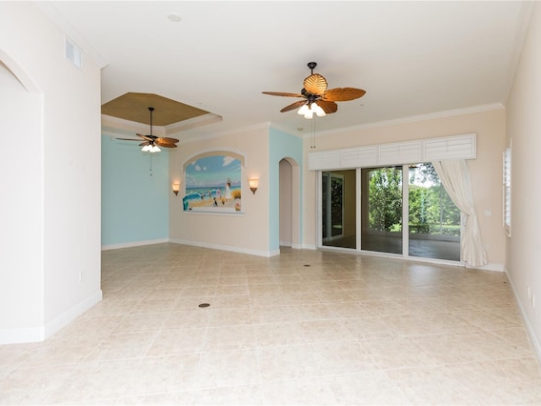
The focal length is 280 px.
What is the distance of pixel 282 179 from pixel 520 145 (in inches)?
240

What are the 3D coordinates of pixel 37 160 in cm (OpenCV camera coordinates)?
(-231, -42, 288)

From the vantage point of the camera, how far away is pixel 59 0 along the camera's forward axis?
9.36 ft

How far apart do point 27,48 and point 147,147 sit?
4.10 m

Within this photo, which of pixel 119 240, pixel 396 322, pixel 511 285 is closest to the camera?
pixel 396 322

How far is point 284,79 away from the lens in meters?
4.51

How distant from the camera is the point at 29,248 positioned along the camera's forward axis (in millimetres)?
2885

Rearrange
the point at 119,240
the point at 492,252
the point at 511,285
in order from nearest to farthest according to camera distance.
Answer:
the point at 511,285 → the point at 492,252 → the point at 119,240

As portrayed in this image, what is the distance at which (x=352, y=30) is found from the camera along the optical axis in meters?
3.23

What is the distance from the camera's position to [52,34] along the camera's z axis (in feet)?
10.1

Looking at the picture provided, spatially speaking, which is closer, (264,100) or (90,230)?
(90,230)

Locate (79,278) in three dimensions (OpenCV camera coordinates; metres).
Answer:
(-2.34, 0.93, 3.55)

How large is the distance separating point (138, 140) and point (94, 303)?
16.0 feet

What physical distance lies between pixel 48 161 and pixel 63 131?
469 mm

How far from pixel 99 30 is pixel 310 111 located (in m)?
2.75

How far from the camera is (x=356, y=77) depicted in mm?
4409

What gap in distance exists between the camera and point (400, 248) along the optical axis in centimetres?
666

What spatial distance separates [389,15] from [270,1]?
1.27 metres

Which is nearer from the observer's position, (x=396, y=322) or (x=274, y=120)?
(x=396, y=322)

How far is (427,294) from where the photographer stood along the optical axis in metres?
4.20

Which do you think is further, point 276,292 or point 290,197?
point 290,197

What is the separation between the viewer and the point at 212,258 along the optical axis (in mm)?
6897

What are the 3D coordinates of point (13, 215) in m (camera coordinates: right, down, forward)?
(-2.52, 0.13, 2.85)
